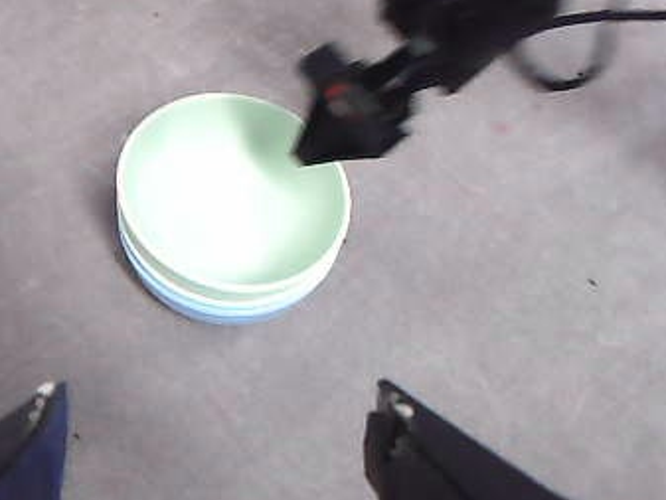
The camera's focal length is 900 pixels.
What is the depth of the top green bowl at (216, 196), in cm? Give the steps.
Physical size: about 13.3 cm
Edge pixels: (157, 111), (303, 277)
Size in the image = sqrt((303 - 157)^2 + (277 - 111)^2) = 221 px
Depth = focal length * physical size / size in the image = 900 * 13.3 / 221 = 54.2 cm
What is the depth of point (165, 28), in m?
0.696
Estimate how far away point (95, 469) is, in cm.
50.8
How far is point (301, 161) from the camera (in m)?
0.509
